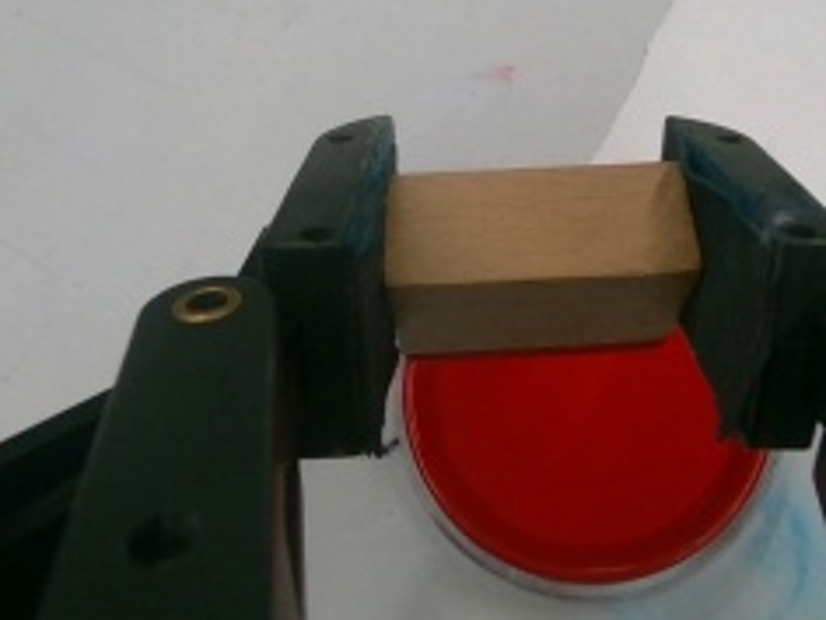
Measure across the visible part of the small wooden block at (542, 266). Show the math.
True size ≈ 2.2 cm
Opposite edges: (538, 171), (546, 349)
Size in the image = √((546 − 538)² + (349 − 171)²) = 178 px
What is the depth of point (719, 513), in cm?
14.3
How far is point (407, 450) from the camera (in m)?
0.168
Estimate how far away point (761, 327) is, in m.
0.072
